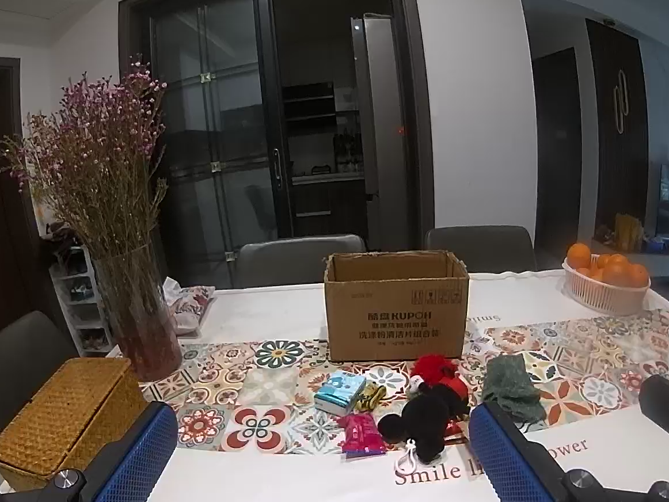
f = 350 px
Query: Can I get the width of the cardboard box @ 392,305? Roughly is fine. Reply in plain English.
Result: 9 inches, roughly.
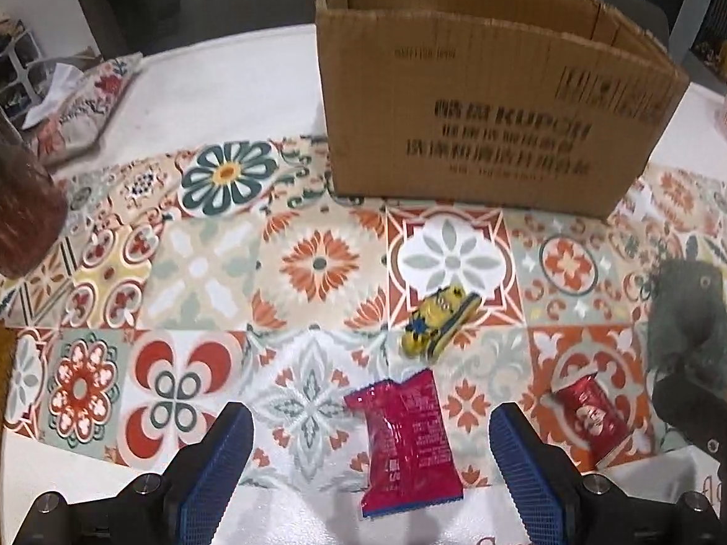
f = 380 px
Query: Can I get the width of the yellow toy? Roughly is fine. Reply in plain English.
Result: 1 inch, roughly.
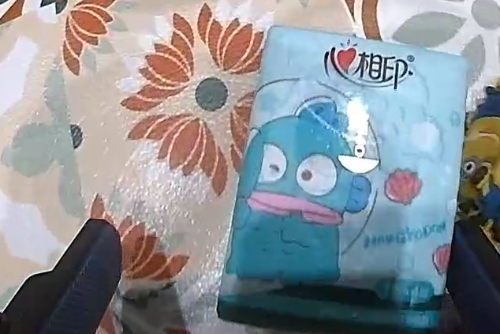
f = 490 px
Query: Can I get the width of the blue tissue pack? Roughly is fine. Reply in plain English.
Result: 2 inches, roughly.
